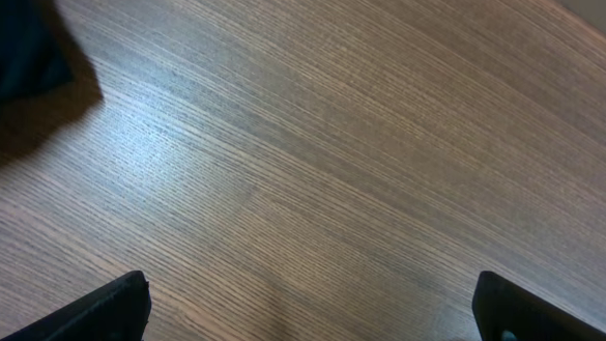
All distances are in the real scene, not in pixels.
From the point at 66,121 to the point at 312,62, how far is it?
174 mm

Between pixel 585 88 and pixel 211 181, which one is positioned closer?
pixel 211 181

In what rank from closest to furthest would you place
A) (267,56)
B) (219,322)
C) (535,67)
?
1. (219,322)
2. (267,56)
3. (535,67)

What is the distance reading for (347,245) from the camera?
0.241 meters

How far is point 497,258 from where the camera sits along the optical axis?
254 millimetres

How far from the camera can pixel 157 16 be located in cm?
24.4

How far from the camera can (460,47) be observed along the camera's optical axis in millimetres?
272

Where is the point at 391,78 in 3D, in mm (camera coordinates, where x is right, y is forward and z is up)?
(69, 261, 72)

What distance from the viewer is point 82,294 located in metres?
0.216

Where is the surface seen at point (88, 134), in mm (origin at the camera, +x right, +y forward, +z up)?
(-143, 228, 24)

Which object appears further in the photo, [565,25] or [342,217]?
[565,25]

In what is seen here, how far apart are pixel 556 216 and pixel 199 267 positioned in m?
0.280

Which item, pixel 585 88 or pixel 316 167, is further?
pixel 585 88

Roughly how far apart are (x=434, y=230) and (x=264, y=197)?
130 mm

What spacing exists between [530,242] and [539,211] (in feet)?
0.084

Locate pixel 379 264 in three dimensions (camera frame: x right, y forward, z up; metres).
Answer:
(0.056, 0.242, -0.068)

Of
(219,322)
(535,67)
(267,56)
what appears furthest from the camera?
(535,67)

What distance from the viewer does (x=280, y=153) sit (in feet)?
0.797

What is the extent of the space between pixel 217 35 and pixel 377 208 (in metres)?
0.173

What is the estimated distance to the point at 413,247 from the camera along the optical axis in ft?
0.809

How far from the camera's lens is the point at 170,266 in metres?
0.225

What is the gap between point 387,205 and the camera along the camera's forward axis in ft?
0.814

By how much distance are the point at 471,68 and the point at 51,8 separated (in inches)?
12.45
